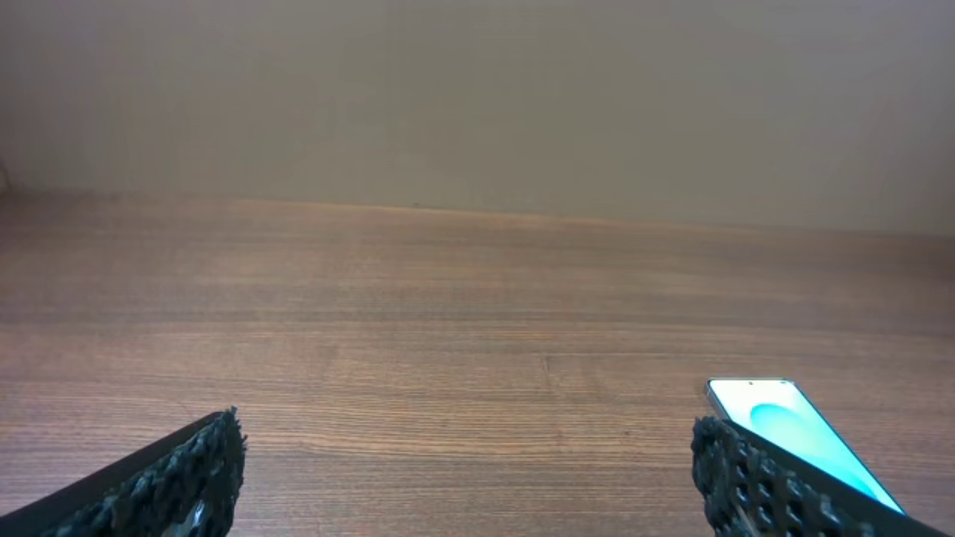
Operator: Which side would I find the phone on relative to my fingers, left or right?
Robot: right
